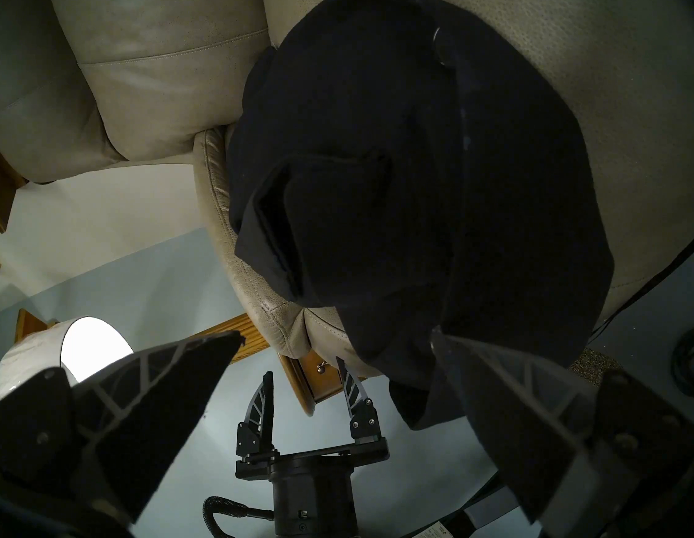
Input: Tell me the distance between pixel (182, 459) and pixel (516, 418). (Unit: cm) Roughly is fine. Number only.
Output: 127
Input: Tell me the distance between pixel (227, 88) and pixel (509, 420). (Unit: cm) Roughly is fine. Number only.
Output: 56
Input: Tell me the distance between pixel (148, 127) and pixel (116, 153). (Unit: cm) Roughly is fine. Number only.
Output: 14
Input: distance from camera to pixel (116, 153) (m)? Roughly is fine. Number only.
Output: 0.56
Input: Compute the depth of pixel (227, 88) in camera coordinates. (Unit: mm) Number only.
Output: 455
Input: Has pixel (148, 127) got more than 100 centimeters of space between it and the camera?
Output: no
